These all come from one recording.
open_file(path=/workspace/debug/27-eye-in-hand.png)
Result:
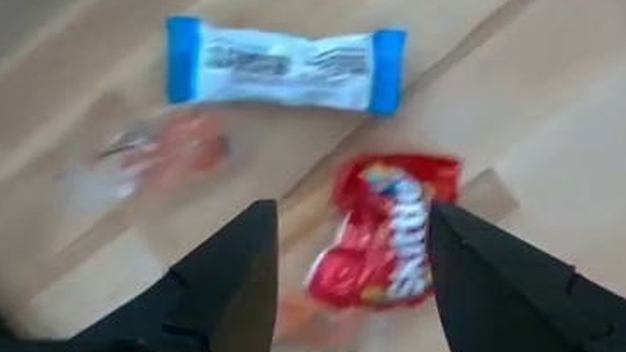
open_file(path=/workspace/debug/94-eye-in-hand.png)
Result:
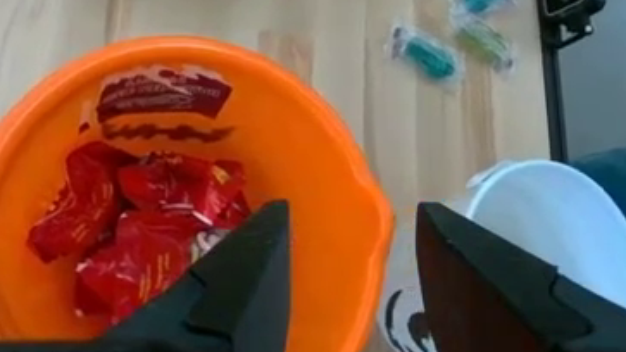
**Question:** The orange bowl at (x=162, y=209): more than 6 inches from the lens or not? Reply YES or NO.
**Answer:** YES

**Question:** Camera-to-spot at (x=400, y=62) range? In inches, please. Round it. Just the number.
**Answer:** 17

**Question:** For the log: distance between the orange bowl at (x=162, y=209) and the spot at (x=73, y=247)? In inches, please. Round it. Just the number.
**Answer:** 2

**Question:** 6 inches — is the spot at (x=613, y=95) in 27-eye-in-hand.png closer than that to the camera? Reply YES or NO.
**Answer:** NO

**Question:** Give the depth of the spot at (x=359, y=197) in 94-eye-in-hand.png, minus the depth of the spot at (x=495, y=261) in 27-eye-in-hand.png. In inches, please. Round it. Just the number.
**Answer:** 7

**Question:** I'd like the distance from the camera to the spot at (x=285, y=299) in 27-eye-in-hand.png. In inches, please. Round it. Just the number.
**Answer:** 10

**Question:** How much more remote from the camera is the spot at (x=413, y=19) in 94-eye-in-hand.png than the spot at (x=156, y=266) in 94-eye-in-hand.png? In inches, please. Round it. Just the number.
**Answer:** 7

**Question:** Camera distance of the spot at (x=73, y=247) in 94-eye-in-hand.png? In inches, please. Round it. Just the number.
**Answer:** 11

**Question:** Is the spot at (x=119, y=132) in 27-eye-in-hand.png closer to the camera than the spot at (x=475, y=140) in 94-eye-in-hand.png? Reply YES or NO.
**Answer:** YES

